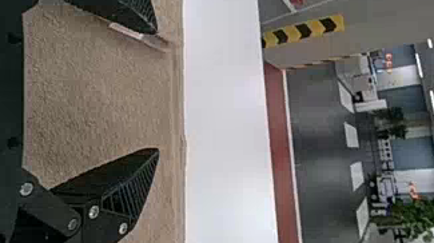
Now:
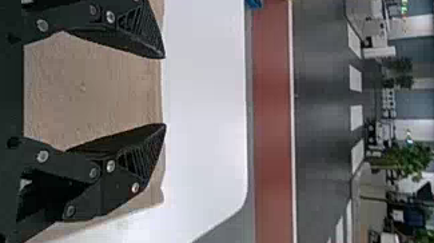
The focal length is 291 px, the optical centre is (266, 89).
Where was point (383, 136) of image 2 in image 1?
[386, 193]
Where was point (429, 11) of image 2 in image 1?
[412, 62]
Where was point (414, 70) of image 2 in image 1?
[406, 118]
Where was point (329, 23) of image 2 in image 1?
[319, 83]
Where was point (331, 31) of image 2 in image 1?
[323, 91]
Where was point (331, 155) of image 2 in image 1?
[337, 219]
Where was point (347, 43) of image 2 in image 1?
[340, 100]
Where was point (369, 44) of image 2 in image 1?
[360, 99]
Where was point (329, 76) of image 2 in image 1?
[325, 135]
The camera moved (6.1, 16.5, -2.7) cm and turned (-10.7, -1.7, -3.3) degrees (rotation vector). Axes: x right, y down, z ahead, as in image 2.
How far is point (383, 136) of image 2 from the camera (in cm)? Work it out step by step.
In image 1: (386, 193)
Lens distortion: small
Without the rotation = (386, 193) rotated by (10.7, 1.7, 3.3) degrees = (386, 142)
Parallax in y = 142 − 136 = 6 px, too small to triangulate
Depth by eye ≈ 884.2 cm
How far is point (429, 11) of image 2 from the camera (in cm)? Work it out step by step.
In image 1: (412, 62)
Lens distortion: small
Without the rotation = (412, 62) rotated by (10.7, 1.7, 3.3) degrees = (431, 14)
Parallax in y = 14 − 11 = 3 px, too small to triangulate
Depth by eye ≈ 1130.8 cm
